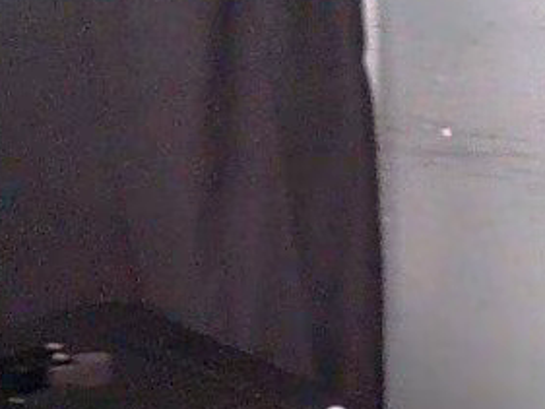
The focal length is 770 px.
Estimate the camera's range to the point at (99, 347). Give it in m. It's 0.782 metres away.
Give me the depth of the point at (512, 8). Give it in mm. I'd estimate 790 millimetres.
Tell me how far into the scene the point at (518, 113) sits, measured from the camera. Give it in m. Somewhere near 0.806 metres.
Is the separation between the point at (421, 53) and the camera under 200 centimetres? yes
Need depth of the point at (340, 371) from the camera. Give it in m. About 0.982 metres.
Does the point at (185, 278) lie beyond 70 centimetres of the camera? yes
